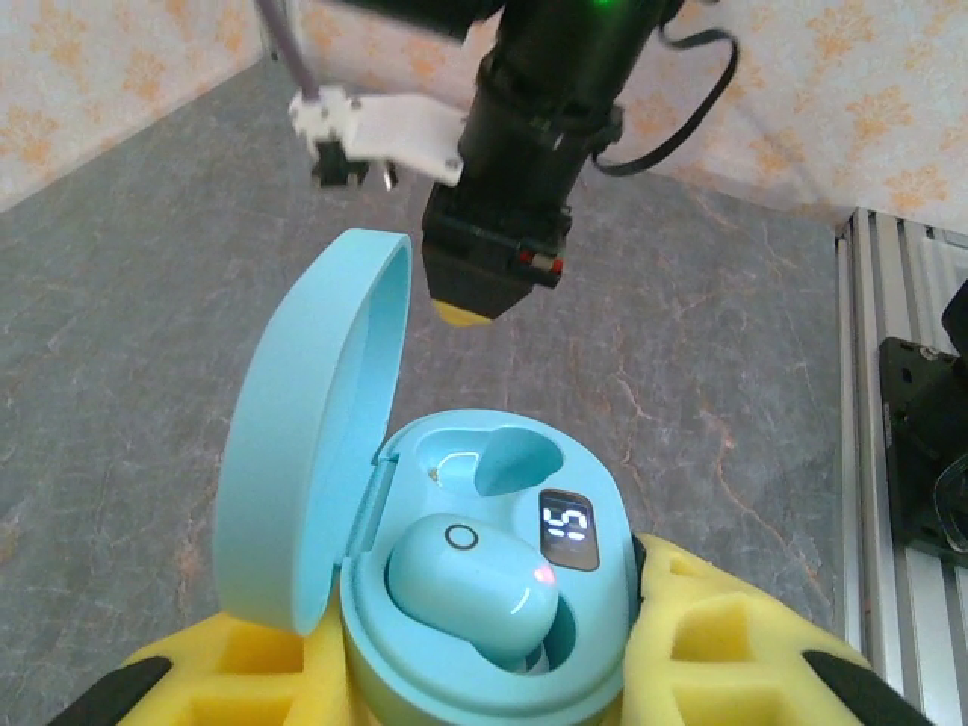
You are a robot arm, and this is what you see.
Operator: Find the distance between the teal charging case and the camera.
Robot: 0.085 m
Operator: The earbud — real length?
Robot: 0.021 m
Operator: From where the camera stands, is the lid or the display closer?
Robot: the lid
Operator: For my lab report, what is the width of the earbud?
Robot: 0.013 m
